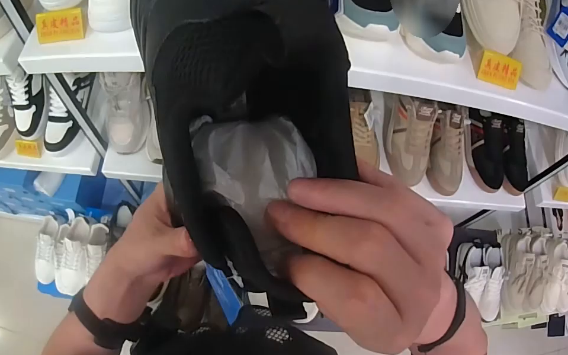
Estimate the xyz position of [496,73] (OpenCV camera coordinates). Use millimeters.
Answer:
(305, -144, 435)

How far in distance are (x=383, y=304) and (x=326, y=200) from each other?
0.049 meters

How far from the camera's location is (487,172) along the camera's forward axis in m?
0.804

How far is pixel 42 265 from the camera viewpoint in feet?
3.399

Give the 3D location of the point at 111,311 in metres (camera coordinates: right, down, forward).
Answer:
(-0.157, 0.125, 0.292)

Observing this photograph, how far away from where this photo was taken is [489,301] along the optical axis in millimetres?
954

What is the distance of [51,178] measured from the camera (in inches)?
38.02

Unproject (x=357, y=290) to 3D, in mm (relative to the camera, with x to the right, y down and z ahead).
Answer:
(29, 43, 133)

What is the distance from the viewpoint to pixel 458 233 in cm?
111.8

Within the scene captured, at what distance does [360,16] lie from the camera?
39.9 cm

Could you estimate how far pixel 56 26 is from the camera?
15.01 inches

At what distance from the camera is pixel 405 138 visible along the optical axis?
0.772 m

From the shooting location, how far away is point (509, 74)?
0.435 m
